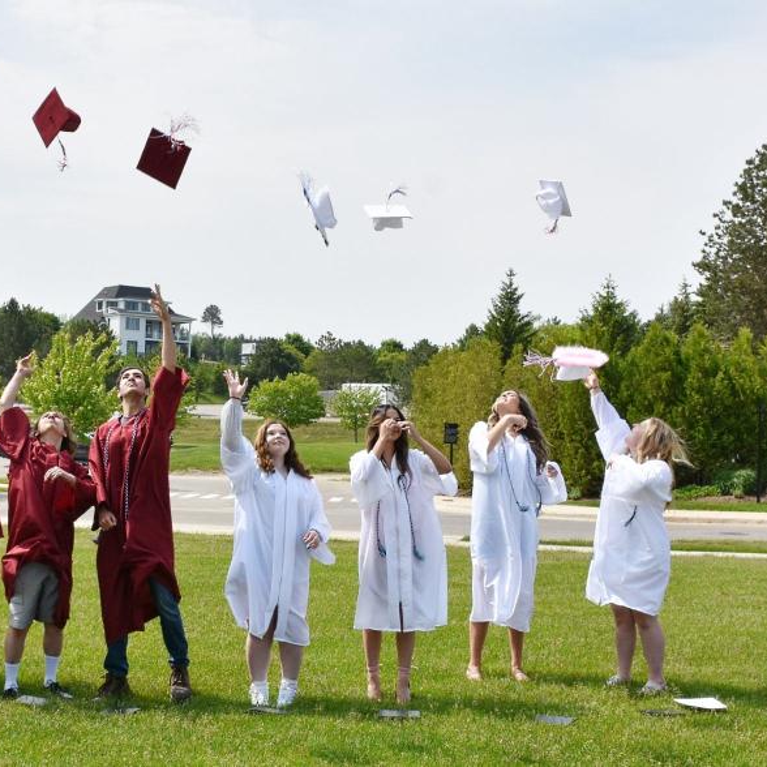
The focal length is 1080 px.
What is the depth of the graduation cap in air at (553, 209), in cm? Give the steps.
Edge pixels: (538, 181), (555, 232)
True size: about 39.1 cm
Size in the image = sqrt((555 - 538)^2 + (232 - 181)^2) = 54 px
Distance from the camera = focal length * true size / size in the image = 1080 * 39.1 / 54 = 782.0 cm
